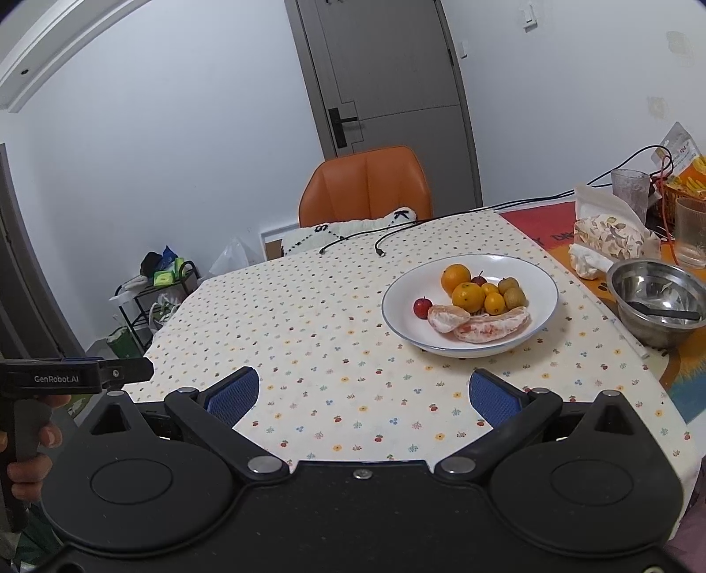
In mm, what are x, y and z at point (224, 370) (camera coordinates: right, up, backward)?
(-185, -106, -406)

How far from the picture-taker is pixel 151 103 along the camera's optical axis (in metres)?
1.50

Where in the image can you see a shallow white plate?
(542,283)

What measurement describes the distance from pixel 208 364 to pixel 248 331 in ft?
0.28

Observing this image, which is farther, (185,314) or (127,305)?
(127,305)

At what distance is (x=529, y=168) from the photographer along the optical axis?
125.4 centimetres

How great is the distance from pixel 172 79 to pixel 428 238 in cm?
193.6

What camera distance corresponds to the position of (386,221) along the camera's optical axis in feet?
3.38

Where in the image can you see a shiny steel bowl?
(658, 305)

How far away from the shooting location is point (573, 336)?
307mm

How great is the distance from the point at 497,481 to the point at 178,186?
219.5cm

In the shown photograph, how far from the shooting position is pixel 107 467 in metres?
0.04

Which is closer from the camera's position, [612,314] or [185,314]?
[612,314]

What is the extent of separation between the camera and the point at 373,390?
0.32 m

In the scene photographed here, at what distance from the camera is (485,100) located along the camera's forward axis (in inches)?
55.78

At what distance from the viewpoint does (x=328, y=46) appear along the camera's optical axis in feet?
4.82

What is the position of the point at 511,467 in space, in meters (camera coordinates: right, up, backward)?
(0.028, -0.034, -0.052)

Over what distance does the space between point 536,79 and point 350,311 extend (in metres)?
1.18

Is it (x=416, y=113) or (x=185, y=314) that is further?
(x=416, y=113)
